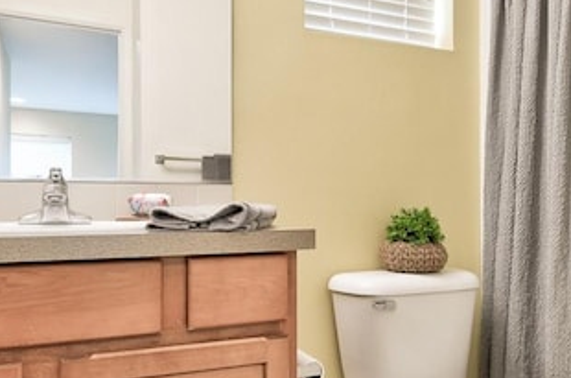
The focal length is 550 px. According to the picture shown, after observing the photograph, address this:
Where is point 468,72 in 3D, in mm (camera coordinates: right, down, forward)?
(709, -448, 2066)

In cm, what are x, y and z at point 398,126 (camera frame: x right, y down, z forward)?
(41, -23, 196)

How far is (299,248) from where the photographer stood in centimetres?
106

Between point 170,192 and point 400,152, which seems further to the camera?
point 400,152

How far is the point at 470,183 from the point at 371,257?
20.2 inches

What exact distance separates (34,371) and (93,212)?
71cm

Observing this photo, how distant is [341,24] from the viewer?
2.00 metres

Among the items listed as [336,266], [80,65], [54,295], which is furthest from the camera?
[336,266]

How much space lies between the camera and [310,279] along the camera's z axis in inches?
71.6

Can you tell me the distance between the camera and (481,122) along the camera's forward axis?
2.07 metres

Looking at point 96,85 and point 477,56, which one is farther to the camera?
point 477,56

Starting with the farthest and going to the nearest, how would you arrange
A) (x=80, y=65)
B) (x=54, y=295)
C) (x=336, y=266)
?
(x=336, y=266) > (x=80, y=65) > (x=54, y=295)

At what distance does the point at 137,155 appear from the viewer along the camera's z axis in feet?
5.25

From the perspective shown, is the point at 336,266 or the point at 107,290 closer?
the point at 107,290

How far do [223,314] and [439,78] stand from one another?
139 cm

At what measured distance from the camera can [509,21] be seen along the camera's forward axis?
73.2 inches

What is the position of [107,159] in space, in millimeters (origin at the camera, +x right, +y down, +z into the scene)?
(-493, -84, 1571)

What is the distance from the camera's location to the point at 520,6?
1.79 meters

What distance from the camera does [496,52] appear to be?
74.5 inches

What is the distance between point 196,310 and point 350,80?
1155 millimetres

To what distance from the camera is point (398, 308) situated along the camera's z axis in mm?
1660

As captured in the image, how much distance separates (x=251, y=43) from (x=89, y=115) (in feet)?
1.80

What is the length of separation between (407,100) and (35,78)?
1.21 m
